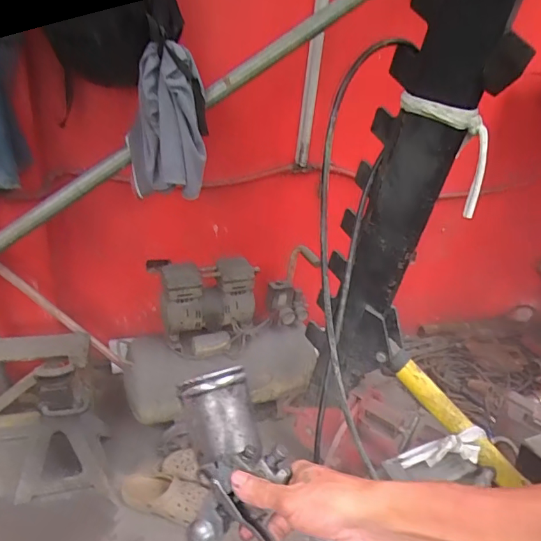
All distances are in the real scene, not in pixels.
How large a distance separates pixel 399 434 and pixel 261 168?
873 mm

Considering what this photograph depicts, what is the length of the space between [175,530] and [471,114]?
120.4cm

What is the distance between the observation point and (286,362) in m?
1.459

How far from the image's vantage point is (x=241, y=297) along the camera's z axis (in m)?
1.359

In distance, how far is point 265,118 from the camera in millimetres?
1303

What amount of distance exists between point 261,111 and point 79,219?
63.3 cm

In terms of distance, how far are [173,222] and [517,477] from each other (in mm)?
1150

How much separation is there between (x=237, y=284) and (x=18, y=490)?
2.632 ft

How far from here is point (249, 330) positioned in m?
1.443

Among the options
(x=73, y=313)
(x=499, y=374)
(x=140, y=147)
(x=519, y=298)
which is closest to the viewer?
(x=140, y=147)

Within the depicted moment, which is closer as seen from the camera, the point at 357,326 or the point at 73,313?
the point at 357,326

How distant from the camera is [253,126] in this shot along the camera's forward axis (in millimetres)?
1312

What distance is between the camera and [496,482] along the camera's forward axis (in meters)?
1.054

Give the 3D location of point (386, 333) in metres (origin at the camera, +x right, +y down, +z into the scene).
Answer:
(0.283, 0.154, 1.140)

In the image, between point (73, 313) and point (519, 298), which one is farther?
point (519, 298)

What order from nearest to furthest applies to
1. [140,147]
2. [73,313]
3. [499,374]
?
[140,147]
[73,313]
[499,374]

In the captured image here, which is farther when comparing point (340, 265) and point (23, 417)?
point (23, 417)

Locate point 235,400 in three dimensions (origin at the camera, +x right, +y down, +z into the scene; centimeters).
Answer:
(-3.7, 13.8, 49.3)

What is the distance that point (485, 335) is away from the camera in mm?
2089

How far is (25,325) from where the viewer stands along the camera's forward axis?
145.0cm

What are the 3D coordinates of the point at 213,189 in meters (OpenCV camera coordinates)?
(-0.180, -0.256, 1.468)

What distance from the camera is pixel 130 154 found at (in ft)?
3.604

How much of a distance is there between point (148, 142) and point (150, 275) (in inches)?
24.90
